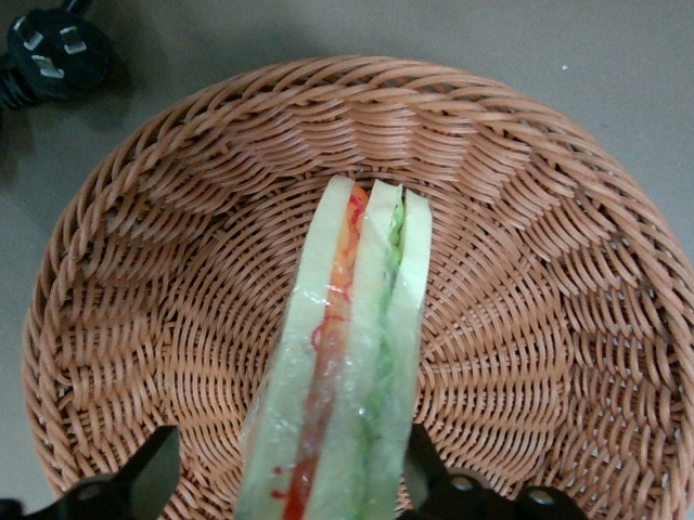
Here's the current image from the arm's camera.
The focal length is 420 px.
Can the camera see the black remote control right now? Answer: no
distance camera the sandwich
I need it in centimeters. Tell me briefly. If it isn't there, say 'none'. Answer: The depth is 14.0 cm.
